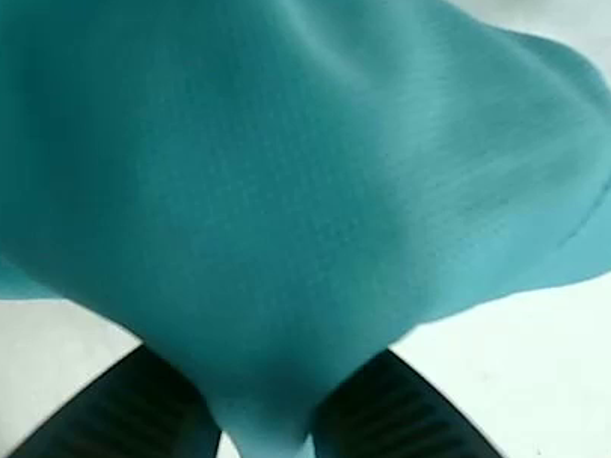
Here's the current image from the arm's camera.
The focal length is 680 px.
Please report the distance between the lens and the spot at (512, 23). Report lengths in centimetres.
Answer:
17.0
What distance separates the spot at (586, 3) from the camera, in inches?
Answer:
6.6
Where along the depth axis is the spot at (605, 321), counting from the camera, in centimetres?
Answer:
20.7
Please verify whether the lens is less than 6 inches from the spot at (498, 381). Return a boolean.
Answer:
false
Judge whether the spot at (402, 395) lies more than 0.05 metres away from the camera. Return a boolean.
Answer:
true
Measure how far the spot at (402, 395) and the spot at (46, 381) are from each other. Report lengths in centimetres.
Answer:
15.4
